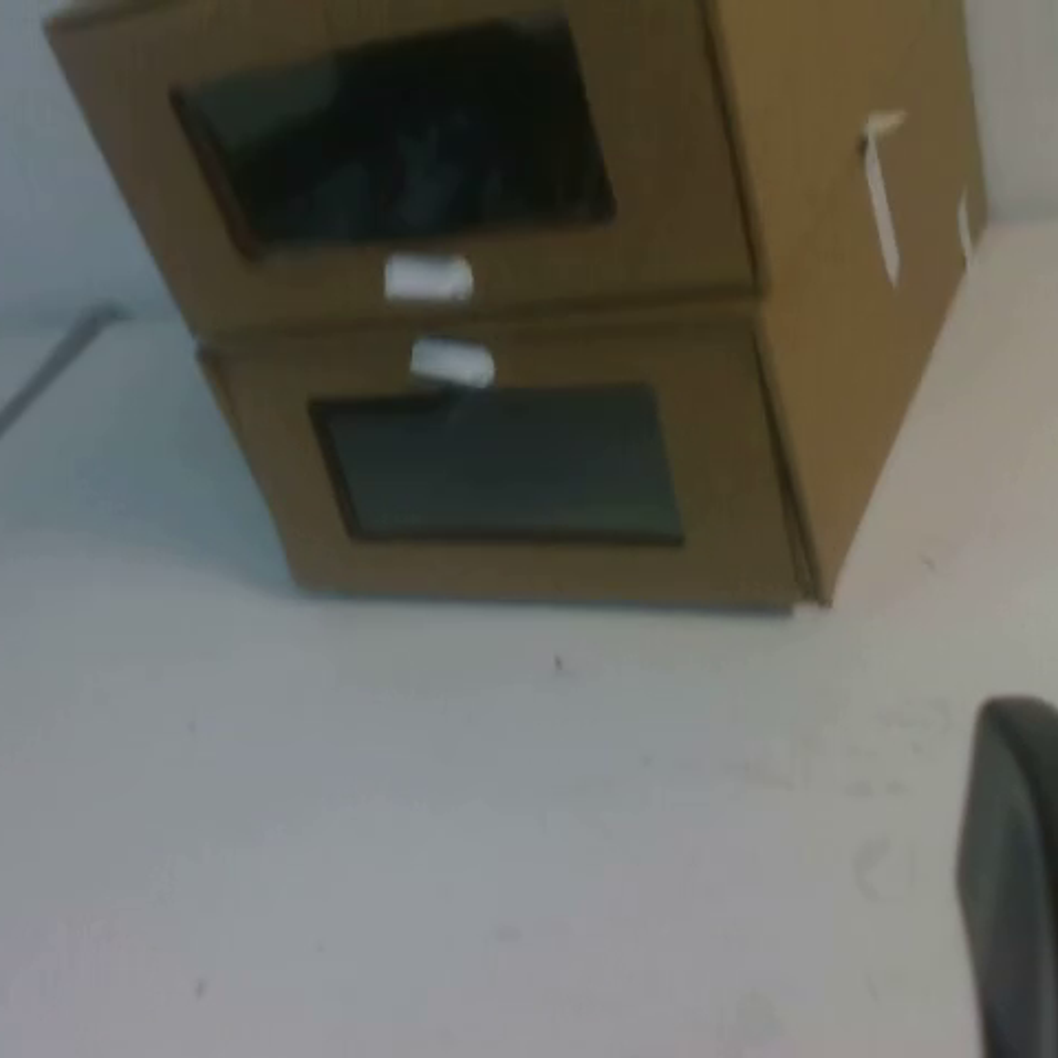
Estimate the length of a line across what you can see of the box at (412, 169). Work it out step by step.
True span ≈ 30.1 cm
Endpoints: (113, 169), (840, 169)
Apparent span = 840 − 113 = 727 px
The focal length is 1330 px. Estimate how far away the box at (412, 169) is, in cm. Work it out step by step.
Distance = focal length × true span / apparent span = 1330 × 30.1 / 727 = 55.1 cm
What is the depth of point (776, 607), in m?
0.567
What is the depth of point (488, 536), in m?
0.609
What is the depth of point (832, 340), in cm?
55.0
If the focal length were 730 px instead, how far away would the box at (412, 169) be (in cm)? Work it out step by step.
Distance = focal length × true span / apparent span = 730 × 30.1 / 727 = 30.2 cm
